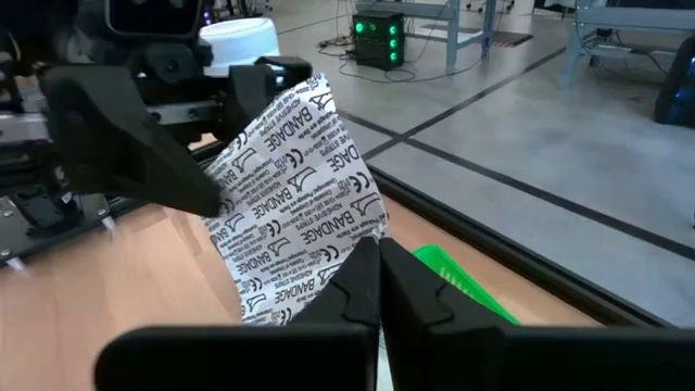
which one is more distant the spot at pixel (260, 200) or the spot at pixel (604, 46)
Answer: The spot at pixel (604, 46).
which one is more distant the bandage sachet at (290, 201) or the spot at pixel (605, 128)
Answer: The spot at pixel (605, 128).
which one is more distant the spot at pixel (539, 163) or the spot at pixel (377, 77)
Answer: The spot at pixel (377, 77).
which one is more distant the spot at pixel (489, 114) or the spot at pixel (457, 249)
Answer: The spot at pixel (489, 114).
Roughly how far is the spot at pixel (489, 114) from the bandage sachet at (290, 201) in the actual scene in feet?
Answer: Around 9 feet.
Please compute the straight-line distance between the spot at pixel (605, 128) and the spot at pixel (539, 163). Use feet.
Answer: Around 2 feet.
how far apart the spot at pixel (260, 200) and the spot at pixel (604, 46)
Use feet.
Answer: Around 12 feet.
